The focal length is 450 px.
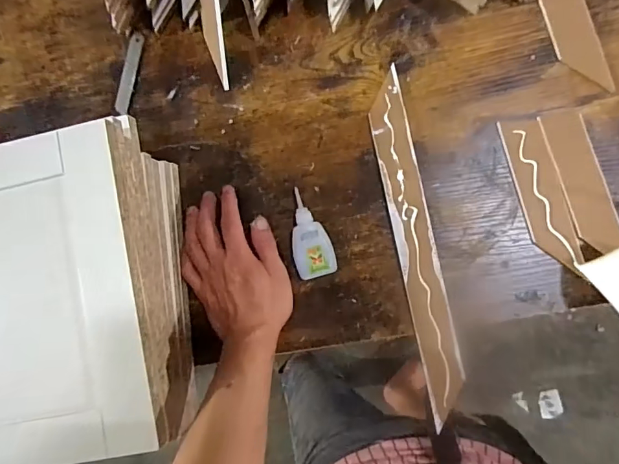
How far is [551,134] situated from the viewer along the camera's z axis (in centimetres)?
45.4

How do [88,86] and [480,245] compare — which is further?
[88,86]

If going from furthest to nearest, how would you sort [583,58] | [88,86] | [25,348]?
1. [25,348]
2. [88,86]
3. [583,58]

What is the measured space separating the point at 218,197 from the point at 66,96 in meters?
0.248

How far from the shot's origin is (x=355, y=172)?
1.595 feet

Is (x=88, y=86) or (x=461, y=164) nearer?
(x=461, y=164)

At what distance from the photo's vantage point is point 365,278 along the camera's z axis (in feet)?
1.572

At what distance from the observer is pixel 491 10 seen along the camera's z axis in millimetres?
479

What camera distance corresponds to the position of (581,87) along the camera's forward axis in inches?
17.74

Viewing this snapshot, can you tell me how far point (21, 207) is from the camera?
762mm

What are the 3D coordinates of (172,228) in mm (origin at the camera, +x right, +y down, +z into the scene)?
(-149, -4, 492)

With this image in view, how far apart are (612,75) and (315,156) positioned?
0.310 m

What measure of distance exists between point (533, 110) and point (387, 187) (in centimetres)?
16.6

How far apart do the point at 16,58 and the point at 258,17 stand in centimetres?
33.0

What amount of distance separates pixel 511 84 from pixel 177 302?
417 mm

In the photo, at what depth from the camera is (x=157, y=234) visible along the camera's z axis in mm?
458

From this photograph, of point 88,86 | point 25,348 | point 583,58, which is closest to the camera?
point 583,58

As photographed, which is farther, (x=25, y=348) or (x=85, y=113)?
(x=25, y=348)

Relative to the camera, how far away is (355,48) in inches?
19.58

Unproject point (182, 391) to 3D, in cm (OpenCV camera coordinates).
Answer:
(-13.0, 16.4, 46.4)

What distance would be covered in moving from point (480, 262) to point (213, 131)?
12.88 inches

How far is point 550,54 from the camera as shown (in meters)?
0.460

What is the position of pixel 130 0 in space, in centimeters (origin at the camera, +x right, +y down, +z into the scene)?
(-20.3, -26.3, 51.1)
